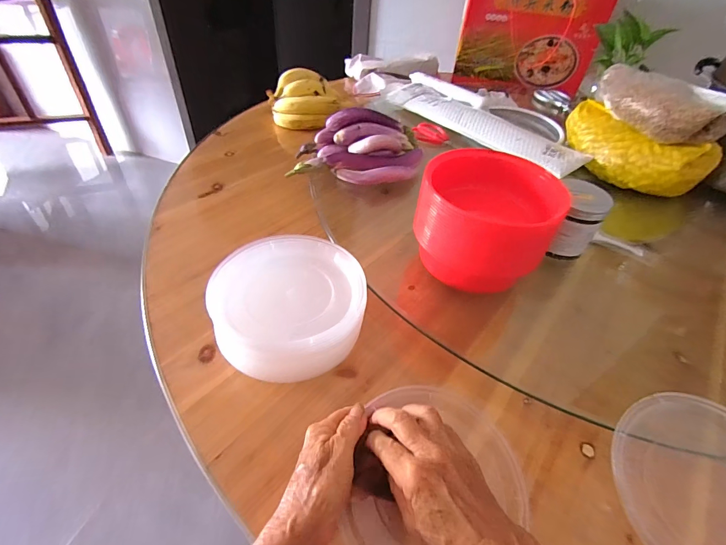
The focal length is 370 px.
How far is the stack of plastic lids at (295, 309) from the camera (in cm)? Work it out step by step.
Endpoints: (205, 304), (366, 304)
Actual span ≈ 19.3 cm
Apparent span = 366 - 205 = 161 px
Distance = focal length × actual span / apparent span = 370 × 19.3 / 161 = 44.4 cm
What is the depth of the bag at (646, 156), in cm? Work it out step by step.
Endpoints: (565, 121), (712, 171)
Actual span ≈ 29.7 cm
Apparent span = √((712 - 565)² + (171 - 121)²) = 155 px
Distance = focal length × actual span / apparent span = 370 × 29.7 / 155 = 70.9 cm
